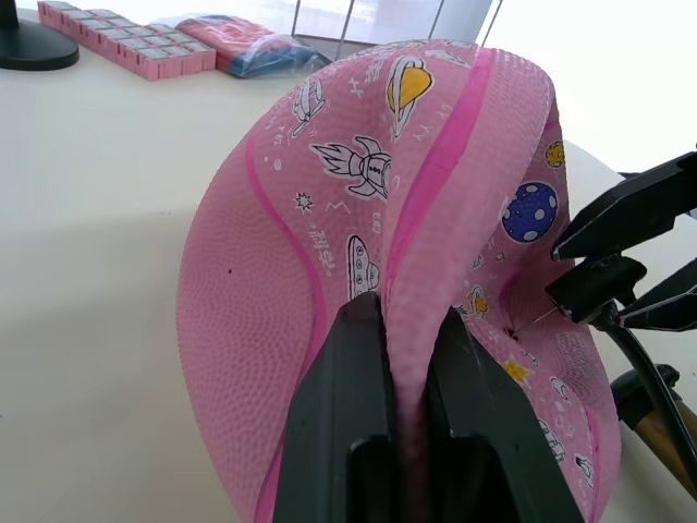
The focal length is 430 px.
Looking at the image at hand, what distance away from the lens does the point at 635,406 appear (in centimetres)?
20.4

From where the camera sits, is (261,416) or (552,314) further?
(552,314)

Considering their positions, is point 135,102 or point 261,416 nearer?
point 261,416

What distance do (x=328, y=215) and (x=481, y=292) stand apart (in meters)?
0.084

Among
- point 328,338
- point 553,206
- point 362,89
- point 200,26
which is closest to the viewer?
point 328,338

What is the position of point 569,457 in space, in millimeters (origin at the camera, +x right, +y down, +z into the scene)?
(60, 53, 116)

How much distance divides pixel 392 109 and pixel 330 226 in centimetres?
3.7

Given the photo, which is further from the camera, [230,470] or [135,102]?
[135,102]

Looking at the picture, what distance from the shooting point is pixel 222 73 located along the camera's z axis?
45.0 cm

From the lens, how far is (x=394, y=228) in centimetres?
7.0

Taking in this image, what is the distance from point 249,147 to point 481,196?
7.9cm

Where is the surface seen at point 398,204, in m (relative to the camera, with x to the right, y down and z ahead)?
(0.008, -0.010, 0.072)

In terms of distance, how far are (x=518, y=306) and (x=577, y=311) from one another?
0.023m

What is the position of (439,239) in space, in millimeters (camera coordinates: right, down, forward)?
(14, -4, 66)

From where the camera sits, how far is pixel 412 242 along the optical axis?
0.067m

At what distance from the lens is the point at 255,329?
12.2 centimetres

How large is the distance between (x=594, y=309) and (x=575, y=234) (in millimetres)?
29

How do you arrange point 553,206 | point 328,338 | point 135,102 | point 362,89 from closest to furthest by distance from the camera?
point 328,338
point 362,89
point 553,206
point 135,102

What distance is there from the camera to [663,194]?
16.0cm

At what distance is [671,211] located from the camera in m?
0.163

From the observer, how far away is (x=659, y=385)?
0.178 m

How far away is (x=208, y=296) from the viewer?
0.133 meters

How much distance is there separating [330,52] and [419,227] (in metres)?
0.588
